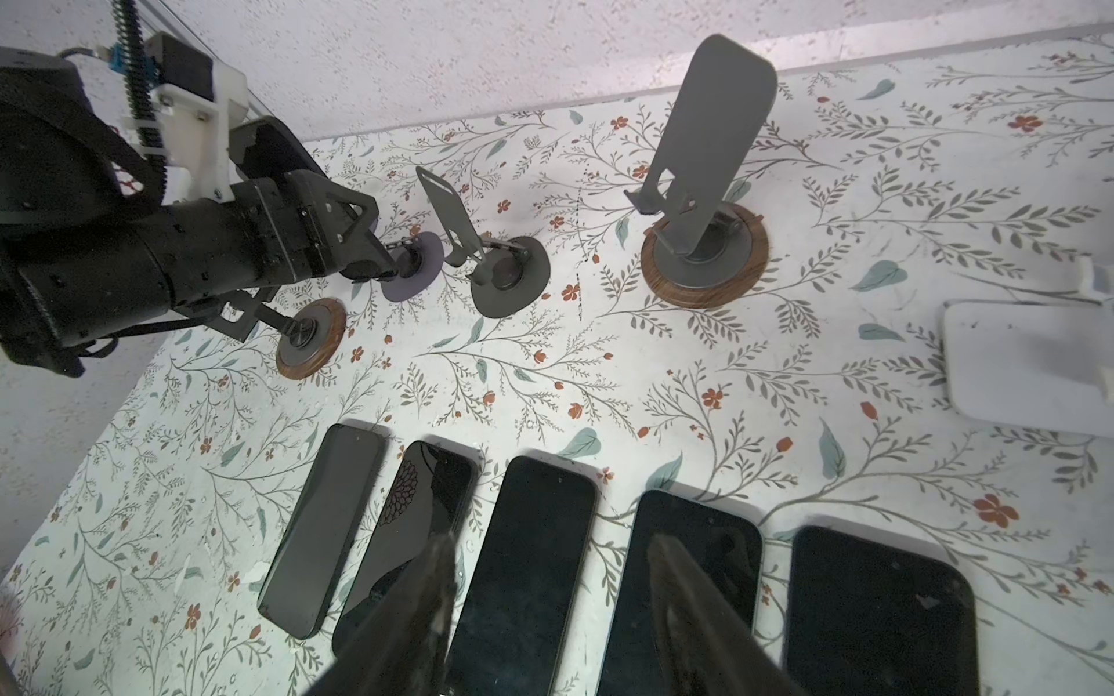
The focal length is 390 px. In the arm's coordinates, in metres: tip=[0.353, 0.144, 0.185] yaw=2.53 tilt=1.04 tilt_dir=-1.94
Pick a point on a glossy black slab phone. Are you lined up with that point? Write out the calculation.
Glossy black slab phone: pixel (721, 540)
Going straight down, the gripper lands at: (654, 569)
Error right in the picture ≈ 0.040 m
Error up in the picture ≈ 0.014 m
Picture right, in the arm's axes = (cos(yaw), sin(yaw)) = (cos(2.53), sin(2.53)) = (-0.819, 0.574)
Picture up, in the arm's axes = (-sin(yaw), cos(yaw)) = (-0.574, -0.819)
Move = error right × picture right + error up × picture up = 0.040 × (-0.819, 0.574) + 0.014 × (-0.574, -0.819) = (-0.041, 0.011) m
New position = tip + move = (0.353, 0.144) + (-0.041, 0.011) = (0.312, 0.155) m
Distance to move = √((-0.041)² + 0.011²) = 0.042 m
Lined up (within 0.02 m)? 0.042 ≥ 0.02, so no
